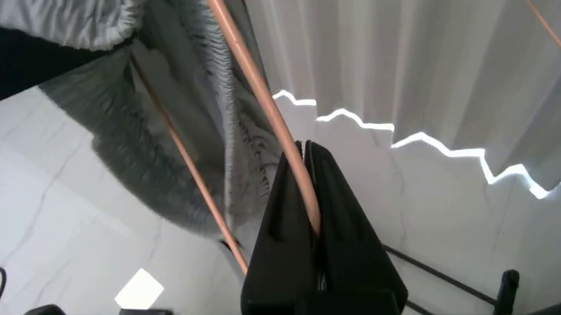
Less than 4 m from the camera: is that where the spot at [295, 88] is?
yes
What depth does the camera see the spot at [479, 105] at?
105 cm
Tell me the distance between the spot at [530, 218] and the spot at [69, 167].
237 cm
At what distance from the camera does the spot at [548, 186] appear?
109 cm
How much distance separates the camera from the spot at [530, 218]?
107 cm
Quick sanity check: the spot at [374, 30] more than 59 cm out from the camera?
yes
